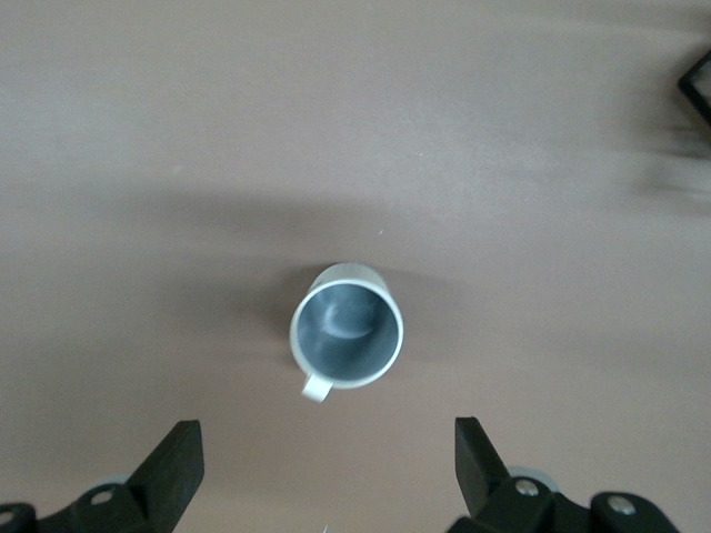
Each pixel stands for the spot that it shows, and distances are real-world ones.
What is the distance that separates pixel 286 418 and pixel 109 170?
0.284m

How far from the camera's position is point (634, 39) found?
35.5 cm

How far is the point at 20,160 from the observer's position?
38.2cm

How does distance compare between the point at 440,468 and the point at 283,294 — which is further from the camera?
the point at 440,468

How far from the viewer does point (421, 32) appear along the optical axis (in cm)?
35.7

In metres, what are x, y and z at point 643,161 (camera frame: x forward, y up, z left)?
(0.373, 0.094, -0.250)

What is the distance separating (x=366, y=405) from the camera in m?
0.422

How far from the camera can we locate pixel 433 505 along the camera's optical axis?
0.442 meters

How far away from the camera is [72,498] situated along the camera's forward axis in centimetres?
44.7

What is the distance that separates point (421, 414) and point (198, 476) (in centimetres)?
30.9

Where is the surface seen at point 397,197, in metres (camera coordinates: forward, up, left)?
(0.383, 0.063, -0.035)

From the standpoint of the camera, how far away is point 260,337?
41.1cm

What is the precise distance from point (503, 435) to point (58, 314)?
45.0 centimetres

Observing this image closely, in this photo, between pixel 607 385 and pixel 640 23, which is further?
pixel 607 385

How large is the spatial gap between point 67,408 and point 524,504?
475 millimetres

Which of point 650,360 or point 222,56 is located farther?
point 650,360

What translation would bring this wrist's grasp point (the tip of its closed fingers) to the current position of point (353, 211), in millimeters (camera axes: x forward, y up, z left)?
(223, 111, -7)

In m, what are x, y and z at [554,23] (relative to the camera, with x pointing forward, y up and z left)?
(0.354, 0.203, -0.163)

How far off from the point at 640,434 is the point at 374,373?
0.998 ft

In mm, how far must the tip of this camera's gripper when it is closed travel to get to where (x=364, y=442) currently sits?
291

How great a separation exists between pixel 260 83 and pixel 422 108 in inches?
5.54

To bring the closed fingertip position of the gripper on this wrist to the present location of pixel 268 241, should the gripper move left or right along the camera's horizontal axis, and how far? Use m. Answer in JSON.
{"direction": "left", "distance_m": 0.071}

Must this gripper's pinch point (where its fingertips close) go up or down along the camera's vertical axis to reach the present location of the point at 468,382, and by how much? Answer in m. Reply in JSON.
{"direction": "down", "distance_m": 0.051}

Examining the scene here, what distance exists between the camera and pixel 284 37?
359 millimetres

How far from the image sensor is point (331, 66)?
0.363 metres
